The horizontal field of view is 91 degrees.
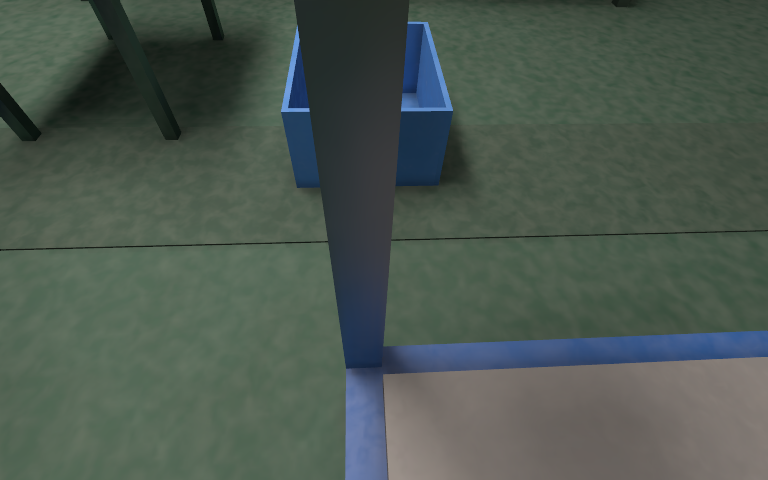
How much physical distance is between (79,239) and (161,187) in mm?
239

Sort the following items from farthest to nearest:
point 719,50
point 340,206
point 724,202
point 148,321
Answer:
1. point 719,50
2. point 724,202
3. point 148,321
4. point 340,206

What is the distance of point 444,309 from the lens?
89.1cm

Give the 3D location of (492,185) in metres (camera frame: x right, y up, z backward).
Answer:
(0.328, 0.165, -1.145)

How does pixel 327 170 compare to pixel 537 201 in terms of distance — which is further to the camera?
pixel 537 201

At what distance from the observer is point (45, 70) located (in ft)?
4.820

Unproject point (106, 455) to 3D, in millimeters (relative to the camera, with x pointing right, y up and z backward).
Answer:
(-505, -392, -689)

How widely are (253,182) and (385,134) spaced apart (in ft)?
3.234

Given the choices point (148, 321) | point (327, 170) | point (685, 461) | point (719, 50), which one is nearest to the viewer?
point (327, 170)

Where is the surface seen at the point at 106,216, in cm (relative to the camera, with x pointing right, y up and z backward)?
(-75.0, 6.4, -102.4)

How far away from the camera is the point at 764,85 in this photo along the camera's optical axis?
1.568 m

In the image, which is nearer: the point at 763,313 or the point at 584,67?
the point at 763,313

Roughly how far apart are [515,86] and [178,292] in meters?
1.386

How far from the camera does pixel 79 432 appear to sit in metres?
0.711

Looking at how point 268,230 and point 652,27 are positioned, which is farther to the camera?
point 652,27

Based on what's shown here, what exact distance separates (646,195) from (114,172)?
1593mm

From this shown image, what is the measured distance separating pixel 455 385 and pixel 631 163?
3.647 ft

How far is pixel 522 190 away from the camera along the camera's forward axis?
1.135 metres

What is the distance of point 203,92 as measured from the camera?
1.410 meters

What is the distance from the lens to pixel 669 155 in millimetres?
1258

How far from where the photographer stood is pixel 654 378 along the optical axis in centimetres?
50.4

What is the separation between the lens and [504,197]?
111.5 centimetres

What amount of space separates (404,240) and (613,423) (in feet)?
2.075
